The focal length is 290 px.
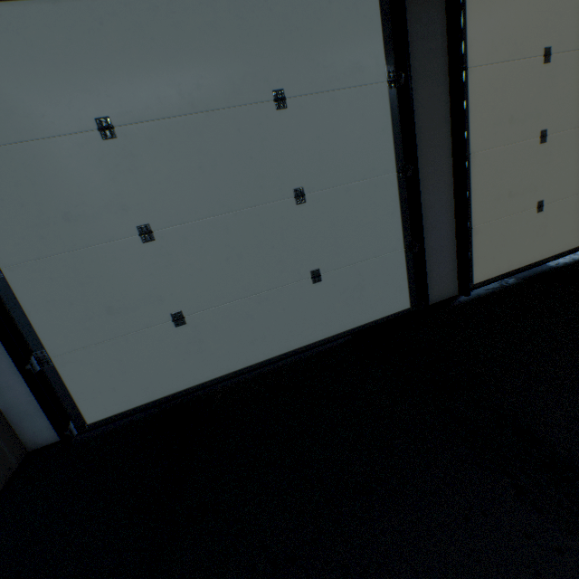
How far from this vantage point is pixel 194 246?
166 cm

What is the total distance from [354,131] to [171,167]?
1088mm

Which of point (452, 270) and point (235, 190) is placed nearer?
point (235, 190)

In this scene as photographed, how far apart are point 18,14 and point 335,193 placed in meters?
1.65

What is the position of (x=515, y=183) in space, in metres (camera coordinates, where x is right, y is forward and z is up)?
(1.72, 2.21, 0.81)

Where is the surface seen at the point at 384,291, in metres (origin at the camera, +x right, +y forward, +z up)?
(0.69, 2.10, -0.02)

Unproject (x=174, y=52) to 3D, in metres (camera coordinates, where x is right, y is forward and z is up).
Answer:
(-0.56, 1.41, 1.15)

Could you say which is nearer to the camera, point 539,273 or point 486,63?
point 486,63

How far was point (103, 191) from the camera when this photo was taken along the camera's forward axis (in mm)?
1466

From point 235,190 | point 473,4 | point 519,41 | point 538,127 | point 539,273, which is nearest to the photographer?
point 235,190

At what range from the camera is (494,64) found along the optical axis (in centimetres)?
192

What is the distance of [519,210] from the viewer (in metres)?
2.28

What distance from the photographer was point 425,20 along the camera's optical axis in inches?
68.6

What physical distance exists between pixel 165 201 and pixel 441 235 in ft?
6.25

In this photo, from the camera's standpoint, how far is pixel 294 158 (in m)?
1.70

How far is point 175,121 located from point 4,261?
1087 mm

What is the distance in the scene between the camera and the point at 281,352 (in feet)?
6.50

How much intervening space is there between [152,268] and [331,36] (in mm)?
1618

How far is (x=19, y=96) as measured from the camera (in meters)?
1.29

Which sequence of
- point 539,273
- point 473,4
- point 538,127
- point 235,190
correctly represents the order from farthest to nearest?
point 539,273
point 538,127
point 473,4
point 235,190

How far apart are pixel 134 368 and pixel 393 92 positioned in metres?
2.29

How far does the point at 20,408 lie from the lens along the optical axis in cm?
162
